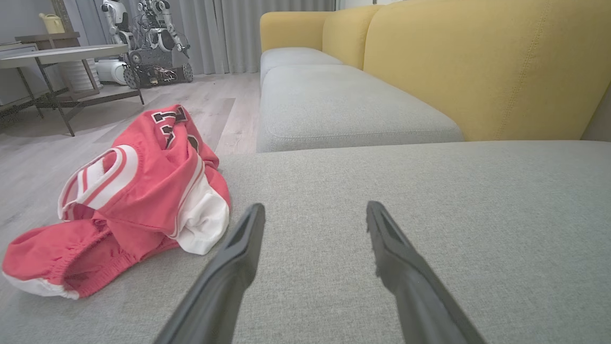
more remote of the yellow backrest at pixel (495,64) and the crumpled red garment at pixel (138,193)	yellow backrest
the spot at (96,109) depth estimate (centimetres)	210.6
distance from camera to the grey cushion at pixel (479,236) (centimetres)	25.9
the spot at (197,64)/the spot at (353,333) closer to camera	spot at (353,333)
the spot at (318,190) z-depth (centimetres)	34.2
sensor-to-spot at (367,291) distance (centimetres)	21.3
distant one of the spot at (110,4), the spot at (452,39)	spot at (110,4)
